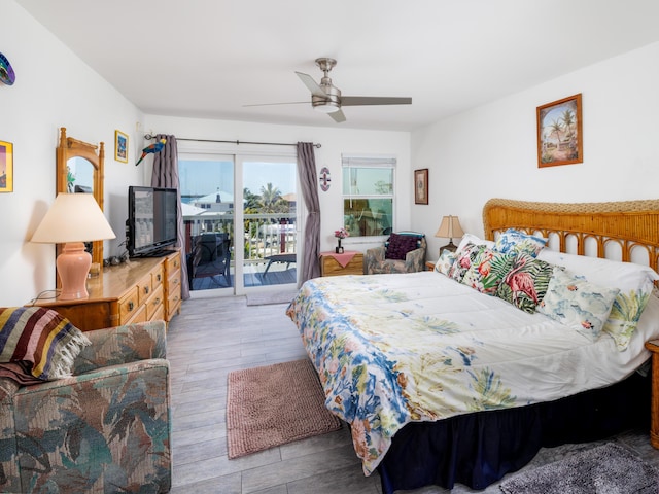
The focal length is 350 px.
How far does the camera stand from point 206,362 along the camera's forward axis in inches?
120

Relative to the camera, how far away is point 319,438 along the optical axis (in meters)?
2.07

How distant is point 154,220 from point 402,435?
3.38 m

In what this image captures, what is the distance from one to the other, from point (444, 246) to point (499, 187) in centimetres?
116

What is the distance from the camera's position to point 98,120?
10.3 ft

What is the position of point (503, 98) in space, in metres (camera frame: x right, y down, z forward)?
(1.88, -1.61, 3.81)

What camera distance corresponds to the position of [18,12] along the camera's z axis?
6.66 ft

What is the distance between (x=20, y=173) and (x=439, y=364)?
2566 mm

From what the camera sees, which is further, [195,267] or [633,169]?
[195,267]

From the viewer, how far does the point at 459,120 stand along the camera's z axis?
4.51 m

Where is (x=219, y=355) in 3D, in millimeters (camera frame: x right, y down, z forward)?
(-991, 981, 3182)

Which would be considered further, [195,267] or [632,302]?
[195,267]

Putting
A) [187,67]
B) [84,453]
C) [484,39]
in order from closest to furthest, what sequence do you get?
[84,453], [484,39], [187,67]

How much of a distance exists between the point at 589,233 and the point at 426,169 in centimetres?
270

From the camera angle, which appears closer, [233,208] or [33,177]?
[33,177]

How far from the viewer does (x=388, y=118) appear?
4.78m

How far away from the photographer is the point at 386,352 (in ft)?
5.79

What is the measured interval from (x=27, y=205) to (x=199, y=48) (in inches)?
61.8

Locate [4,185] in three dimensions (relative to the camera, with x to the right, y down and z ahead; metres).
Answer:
(-1.75, -0.33, 1.90)

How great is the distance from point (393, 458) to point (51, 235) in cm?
221

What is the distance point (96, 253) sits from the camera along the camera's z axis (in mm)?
2918

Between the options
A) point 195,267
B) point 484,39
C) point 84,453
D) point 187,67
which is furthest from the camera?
point 195,267

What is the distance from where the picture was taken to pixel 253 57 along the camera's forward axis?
2748mm
